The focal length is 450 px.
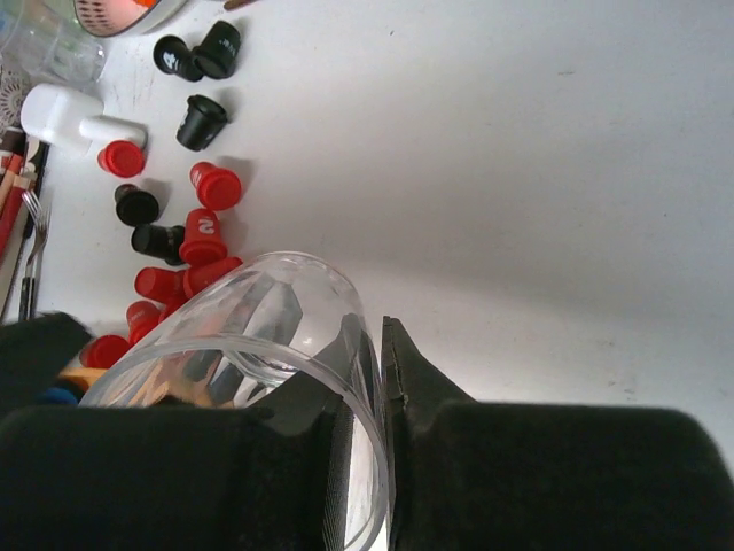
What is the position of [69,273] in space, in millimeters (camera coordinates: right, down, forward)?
(-324, -5, 480)

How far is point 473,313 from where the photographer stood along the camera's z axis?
0.27 m

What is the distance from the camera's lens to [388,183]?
1.039ft

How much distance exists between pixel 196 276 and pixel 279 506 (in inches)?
12.56

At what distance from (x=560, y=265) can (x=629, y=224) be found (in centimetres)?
4.1

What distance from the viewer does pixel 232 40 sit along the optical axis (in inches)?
15.86

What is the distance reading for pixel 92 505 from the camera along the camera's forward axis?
30 millimetres

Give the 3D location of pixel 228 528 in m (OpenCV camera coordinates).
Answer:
(-0.011, 0.020, 0.035)

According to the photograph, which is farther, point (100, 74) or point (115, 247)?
point (100, 74)

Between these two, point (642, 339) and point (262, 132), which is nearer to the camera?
point (642, 339)

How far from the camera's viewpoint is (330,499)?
3.01 inches

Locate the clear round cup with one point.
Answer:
[258,316]

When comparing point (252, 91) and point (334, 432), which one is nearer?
point (334, 432)

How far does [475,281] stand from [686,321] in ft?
0.36

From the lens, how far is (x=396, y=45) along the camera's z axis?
0.34 m

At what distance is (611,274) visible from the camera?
24.2cm

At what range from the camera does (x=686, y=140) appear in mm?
237

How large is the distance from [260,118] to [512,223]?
0.781 ft
